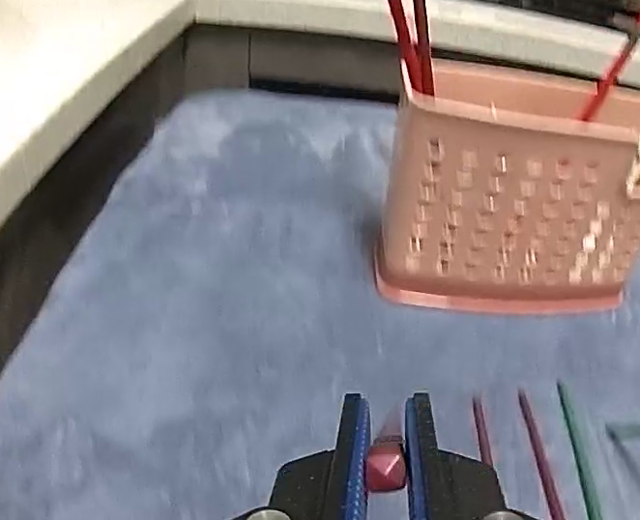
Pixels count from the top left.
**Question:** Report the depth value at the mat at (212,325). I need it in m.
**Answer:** 0.374

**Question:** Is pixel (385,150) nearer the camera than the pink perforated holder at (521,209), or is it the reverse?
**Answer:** pink perforated holder at (521,209)

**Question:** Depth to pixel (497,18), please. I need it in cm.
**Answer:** 73.4

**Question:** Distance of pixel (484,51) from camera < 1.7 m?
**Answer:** Yes.

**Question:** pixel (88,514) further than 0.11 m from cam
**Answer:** Yes.

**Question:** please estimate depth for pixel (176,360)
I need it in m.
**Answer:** 0.352

